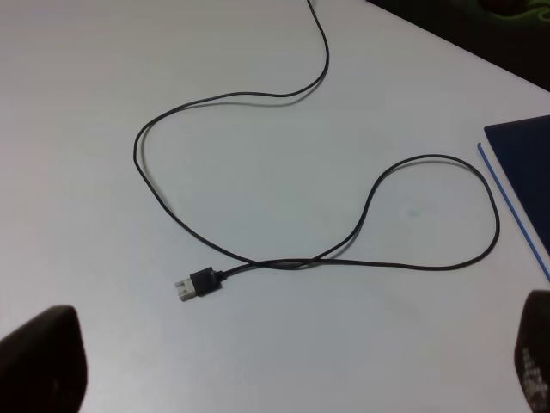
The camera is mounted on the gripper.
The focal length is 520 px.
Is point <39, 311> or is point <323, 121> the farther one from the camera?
Point <323, 121>.

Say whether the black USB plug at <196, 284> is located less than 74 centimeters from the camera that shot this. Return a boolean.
True

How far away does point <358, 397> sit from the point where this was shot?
About 32.2 centimeters.

